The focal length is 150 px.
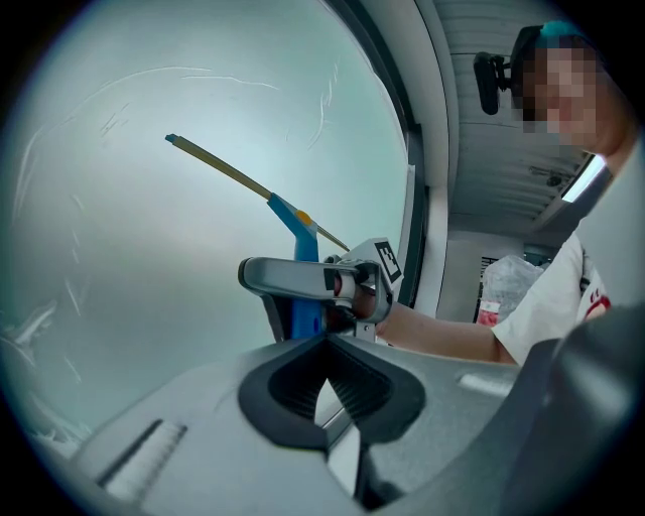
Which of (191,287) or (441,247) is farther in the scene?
(441,247)

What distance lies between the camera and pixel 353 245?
389 mm

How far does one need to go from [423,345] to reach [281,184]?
31.2cm

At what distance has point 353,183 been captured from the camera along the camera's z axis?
1.149 ft

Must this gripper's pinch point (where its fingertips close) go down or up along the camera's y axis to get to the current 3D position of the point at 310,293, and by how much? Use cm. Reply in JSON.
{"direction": "up", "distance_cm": 2.4}

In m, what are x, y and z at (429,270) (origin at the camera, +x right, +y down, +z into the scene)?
(1.194, 0.141, 1.525)

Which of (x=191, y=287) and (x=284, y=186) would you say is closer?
(x=191, y=287)

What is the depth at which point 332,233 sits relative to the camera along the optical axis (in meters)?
0.309

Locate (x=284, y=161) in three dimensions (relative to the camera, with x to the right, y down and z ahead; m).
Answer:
(-0.057, -0.139, 0.194)

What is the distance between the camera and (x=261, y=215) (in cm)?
18.3

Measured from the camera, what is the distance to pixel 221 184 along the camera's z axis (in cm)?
13.7

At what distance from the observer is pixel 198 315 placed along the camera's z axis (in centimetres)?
13.4

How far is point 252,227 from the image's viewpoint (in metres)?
0.177

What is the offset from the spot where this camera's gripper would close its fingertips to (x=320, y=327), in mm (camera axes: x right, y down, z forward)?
(-12, 17, 38)

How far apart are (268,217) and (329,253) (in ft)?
0.498

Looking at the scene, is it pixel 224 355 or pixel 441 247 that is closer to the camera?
pixel 224 355

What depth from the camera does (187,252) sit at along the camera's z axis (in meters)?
0.122

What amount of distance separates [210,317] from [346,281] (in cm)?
16.1

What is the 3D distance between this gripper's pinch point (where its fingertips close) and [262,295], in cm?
7.4

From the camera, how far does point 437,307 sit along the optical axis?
138.8 cm

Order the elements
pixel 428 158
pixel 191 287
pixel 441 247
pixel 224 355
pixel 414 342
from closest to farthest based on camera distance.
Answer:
pixel 191 287, pixel 224 355, pixel 414 342, pixel 428 158, pixel 441 247

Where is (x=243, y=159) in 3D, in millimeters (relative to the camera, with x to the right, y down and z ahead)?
(-96, -117, 149)

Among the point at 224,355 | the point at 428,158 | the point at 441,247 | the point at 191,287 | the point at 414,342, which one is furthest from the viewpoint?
the point at 441,247

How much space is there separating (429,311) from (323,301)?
5.901 ft

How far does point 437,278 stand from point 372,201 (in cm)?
155.0

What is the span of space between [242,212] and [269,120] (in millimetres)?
137

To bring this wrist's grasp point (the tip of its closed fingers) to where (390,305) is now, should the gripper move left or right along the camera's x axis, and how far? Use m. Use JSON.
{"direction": "right", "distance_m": 0.064}
